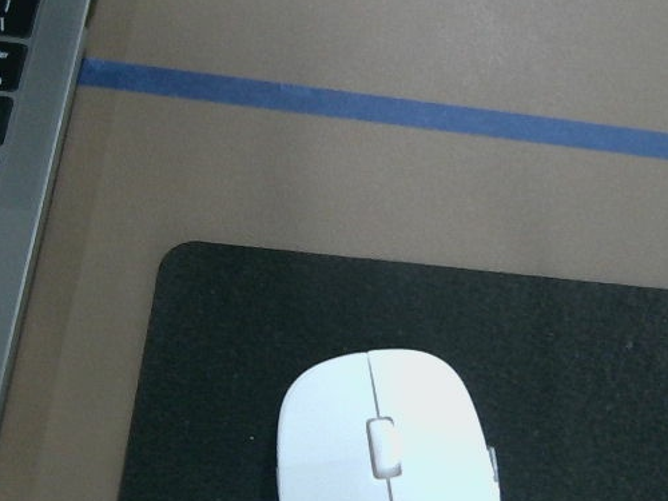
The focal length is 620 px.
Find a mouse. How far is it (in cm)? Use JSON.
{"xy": [389, 488], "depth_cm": 16.5}
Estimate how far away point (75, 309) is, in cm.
19.0
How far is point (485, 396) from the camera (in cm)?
19.5
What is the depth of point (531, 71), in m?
0.222
